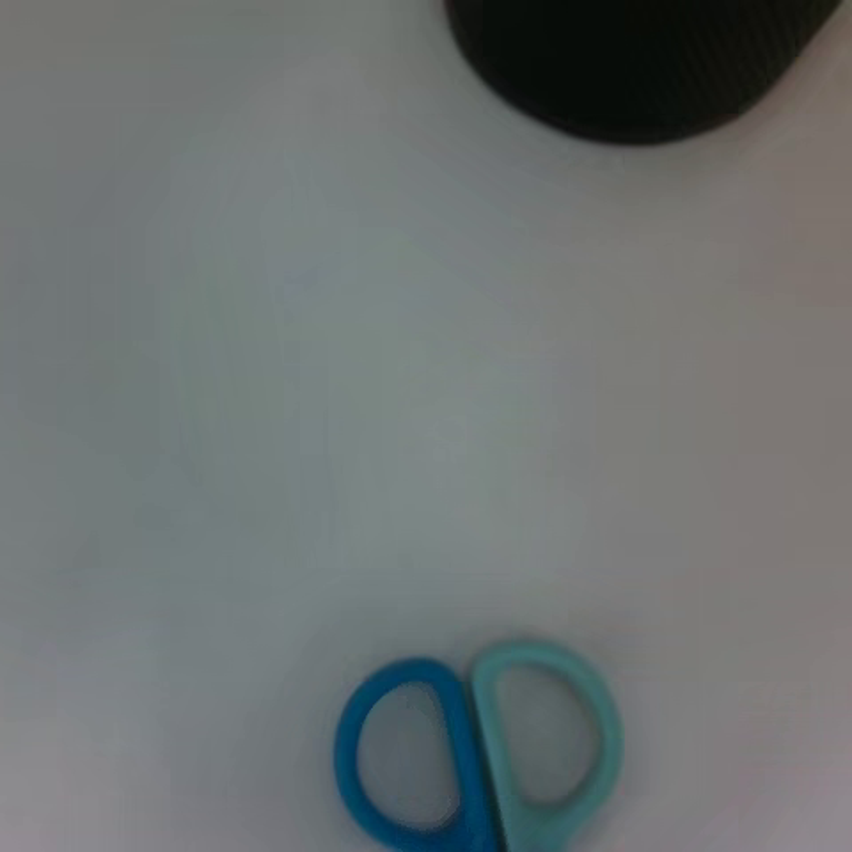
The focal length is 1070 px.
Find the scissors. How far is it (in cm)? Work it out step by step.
Position in the image: (494, 820)
Endpoints: (334, 746), (622, 746)
Apparent span = 622 - 334 = 288 px
Physical span ~ 5.4 cm
Distance = focal length * physical span / apparent span = 1070 * 5.4 / 288 = 20.1 cm
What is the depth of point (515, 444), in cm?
21.6
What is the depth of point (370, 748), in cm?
20.6
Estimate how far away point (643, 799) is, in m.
0.203
